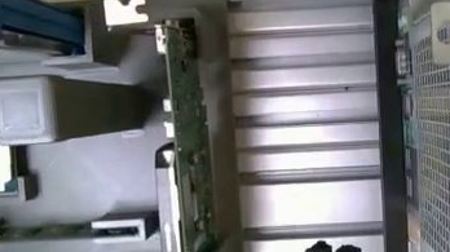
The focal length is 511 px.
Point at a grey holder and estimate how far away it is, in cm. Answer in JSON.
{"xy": [78, 131], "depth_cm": 23.6}
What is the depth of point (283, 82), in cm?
35.3
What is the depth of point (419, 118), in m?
0.286
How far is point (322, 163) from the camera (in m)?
0.354
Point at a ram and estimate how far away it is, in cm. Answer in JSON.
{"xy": [44, 231], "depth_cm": 33.7}
